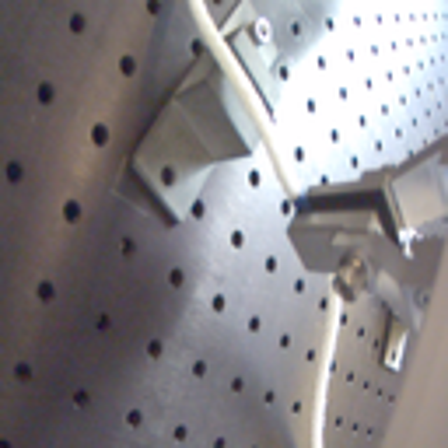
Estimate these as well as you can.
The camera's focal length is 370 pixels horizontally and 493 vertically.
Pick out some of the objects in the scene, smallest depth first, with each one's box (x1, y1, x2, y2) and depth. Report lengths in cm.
white cable: [189, 0, 301, 200], 12.6 cm
gray metal bracket: [133, 4, 280, 220], 14.9 cm
gray metal bracket: [382, 312, 410, 371], 26.4 cm

